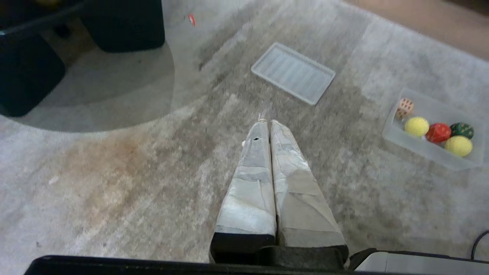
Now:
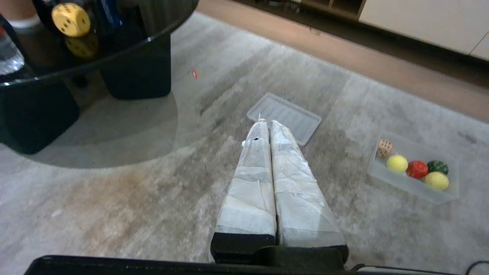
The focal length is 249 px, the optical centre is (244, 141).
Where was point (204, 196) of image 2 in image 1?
[205, 161]
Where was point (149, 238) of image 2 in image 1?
[150, 206]
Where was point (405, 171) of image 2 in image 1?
[425, 134]
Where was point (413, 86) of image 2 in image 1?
[444, 32]
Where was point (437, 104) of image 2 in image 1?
[471, 54]
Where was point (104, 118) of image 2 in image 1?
[94, 74]
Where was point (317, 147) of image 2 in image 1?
[329, 106]
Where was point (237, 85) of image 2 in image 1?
[240, 33]
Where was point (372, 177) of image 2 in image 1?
[387, 141]
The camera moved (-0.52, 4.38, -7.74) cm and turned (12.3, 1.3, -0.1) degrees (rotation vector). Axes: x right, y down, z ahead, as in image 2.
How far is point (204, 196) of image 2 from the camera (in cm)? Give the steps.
Same point in image 1: (205, 161)
Lens distortion: small
With the camera's turn undone = (205, 161) rotated by (-12.3, -1.3, 0.1) degrees = (197, 217)
Parallax in y = 217 − 196 = 21 px
Pixels from centre = 217 − 141 = 76 px
Depth = (focal length × move down − pixels from centre × move ahead) / parallax = (249 × 4.38 − 76 × (-7.74)) / 21 = (1090.62 − (-588.24)) / 21 = 1678.86 / 21 = 79.9 cm
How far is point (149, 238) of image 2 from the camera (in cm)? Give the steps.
Same point in image 1: (150, 206)
Lens distortion: small
With the camera's turn undone = (150, 206) rotated by (-12.3, -1.3, 0.1) degrees = (135, 268)
Parallax in y = 268 − 238 = 30 px
Pixels from centre = 268 − 141 = 127 px
Depth = (focal length × move down − pixels from centre × move ahead) / parallax = (249 × 4.38 − 127 × (-7.74)) / 30 = (1090.62 − (-982.98)) / 30 = 2073.6 / 30 = 69.1 cm
